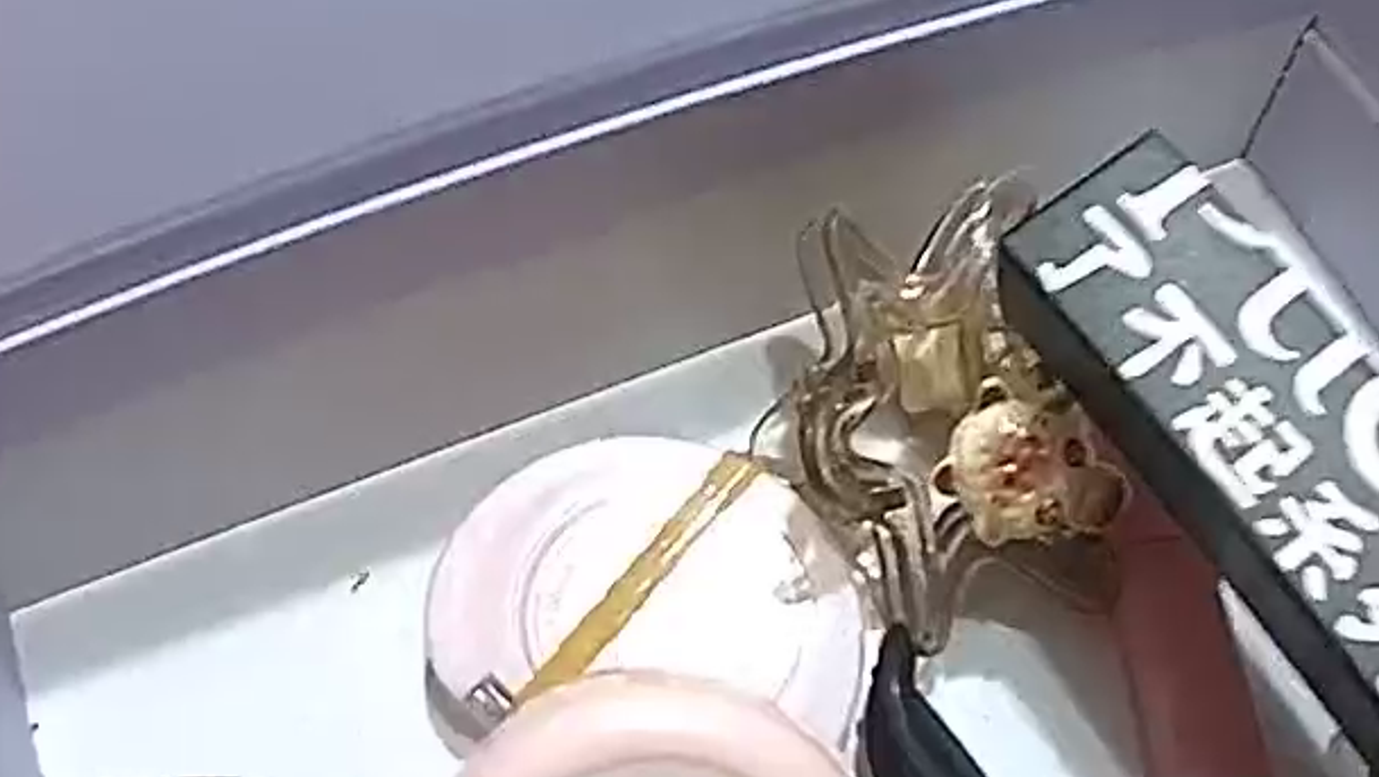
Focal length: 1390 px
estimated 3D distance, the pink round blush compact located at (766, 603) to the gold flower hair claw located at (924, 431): 3 centimetres
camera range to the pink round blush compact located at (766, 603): 17 centimetres
